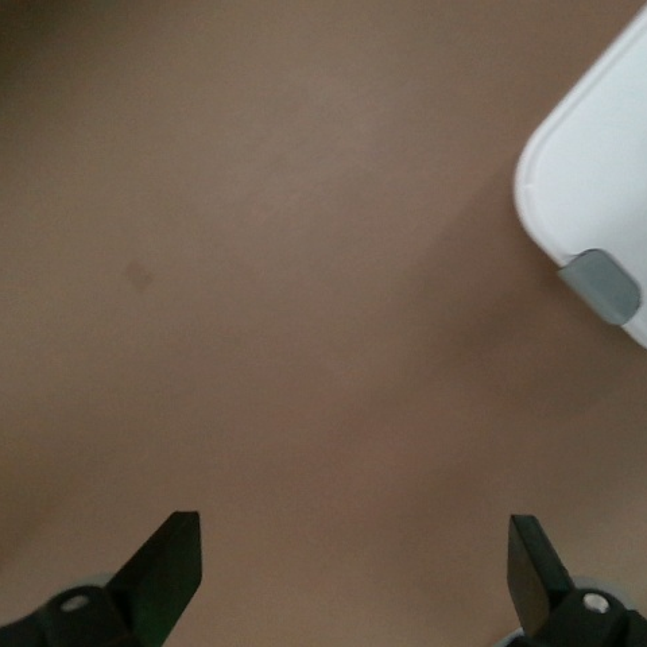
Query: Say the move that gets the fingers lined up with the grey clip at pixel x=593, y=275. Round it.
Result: Right: 6 in, up: 3 in.
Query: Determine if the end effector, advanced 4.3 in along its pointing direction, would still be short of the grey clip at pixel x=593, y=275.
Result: Yes.
